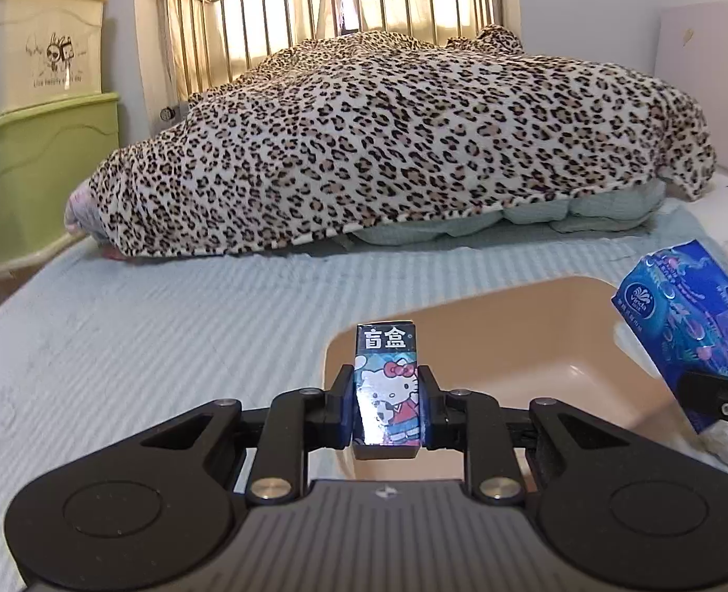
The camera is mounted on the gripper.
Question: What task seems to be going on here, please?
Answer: The gripper seems to be moving a small box into or out of a tan bin.

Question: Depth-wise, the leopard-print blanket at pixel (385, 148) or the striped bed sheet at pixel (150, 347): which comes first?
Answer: The striped bed sheet

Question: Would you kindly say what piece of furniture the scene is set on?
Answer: A bed

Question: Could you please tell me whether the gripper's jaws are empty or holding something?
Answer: Holding something

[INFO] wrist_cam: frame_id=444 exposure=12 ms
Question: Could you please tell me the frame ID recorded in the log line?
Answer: 444

